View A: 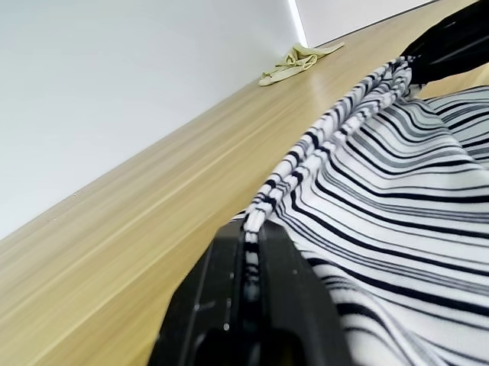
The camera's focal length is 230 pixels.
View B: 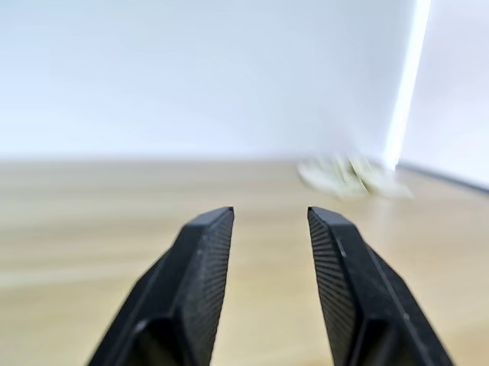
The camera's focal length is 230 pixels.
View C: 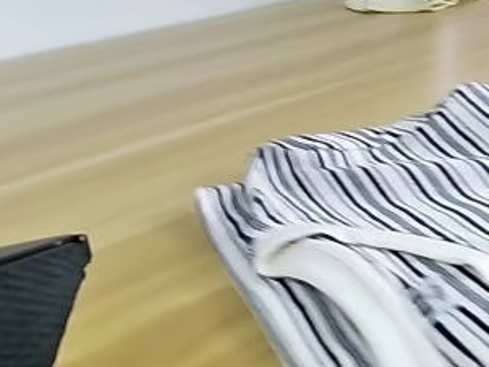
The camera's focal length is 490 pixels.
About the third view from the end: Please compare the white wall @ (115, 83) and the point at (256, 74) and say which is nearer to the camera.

The white wall @ (115, 83).

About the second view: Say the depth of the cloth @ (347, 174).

0.646 m.

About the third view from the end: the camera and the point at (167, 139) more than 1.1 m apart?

No.

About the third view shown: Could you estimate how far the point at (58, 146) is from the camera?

0.423 m.

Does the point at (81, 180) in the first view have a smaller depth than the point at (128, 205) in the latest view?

No.

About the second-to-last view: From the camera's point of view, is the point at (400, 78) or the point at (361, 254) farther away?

The point at (400, 78).

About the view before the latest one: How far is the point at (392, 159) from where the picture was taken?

0.819 m.

